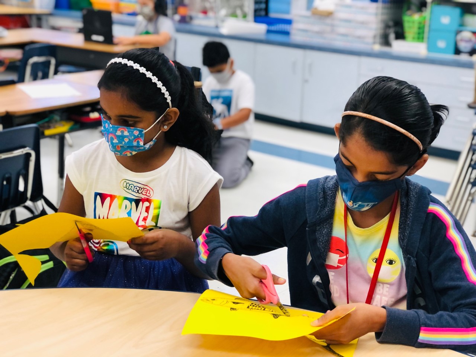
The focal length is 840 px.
distance from camera to the yellow construction paper located at column 247, row 318?
a: 0.82 meters b: 1.35 meters
Answer: b
What's the depth of the red lanyard located at column 380, row 254 in this frame?
a: 2.69 meters b: 1.50 meters
Answer: b
What's the range from the camera to the tan headband located at column 387, row 124?
a: 0.69 meters b: 1.37 meters
Answer: b
Find which of the spot at column 436, row 251 and the spot at column 153, row 184 lies farther from the camera.
a: the spot at column 436, row 251 b: the spot at column 153, row 184
Answer: b
I'd like the distance from the camera to the spot at column 416, row 145.
a: 2.82 meters b: 1.40 meters
Answer: b
Could you tell me how far apart the red lanyard located at column 380, row 254 and the spot at column 463, row 268 really are?
a: 0.08 meters b: 0.16 meters
Answer: b
Give an estimate of the distance between the tan headband located at column 387, row 124 and the yellow construction paper located at column 247, row 318.
a: 0.10 meters b: 0.39 meters c: 0.15 meters d: 0.24 meters
Answer: b
